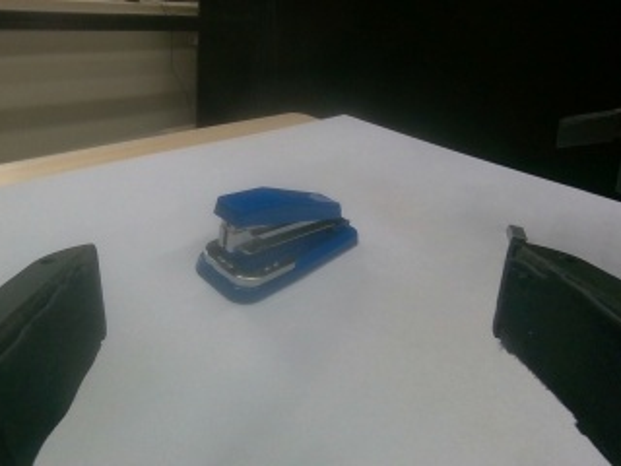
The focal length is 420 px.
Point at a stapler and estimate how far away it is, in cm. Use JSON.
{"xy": [286, 232], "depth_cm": 29.9}
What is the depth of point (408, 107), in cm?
87.0
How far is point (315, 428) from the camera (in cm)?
19.8
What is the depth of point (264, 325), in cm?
25.4
